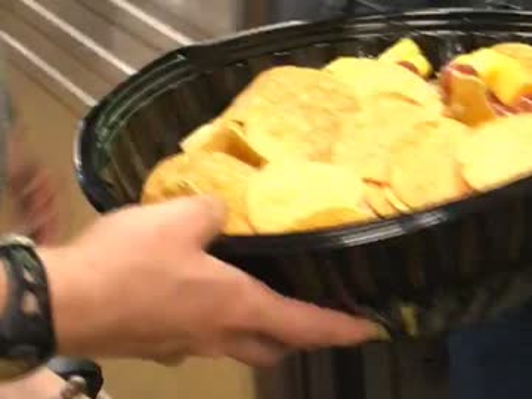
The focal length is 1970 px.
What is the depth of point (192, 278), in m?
0.943
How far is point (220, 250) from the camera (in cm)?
94.1
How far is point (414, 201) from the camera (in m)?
0.959
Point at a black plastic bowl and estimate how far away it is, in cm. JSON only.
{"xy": [436, 240], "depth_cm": 92.1}
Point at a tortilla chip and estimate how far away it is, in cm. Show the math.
Position in the image: (293, 113)
Endpoints: (223, 118), (358, 105)
Apparent span = sqrt((358 - 223)^2 + (118 - 105)^2) = 136 px
Physical span: about 7.1 cm
Depth = focal length * physical span / apparent span = 1970 * 7.1 / 136 = 102.8 cm
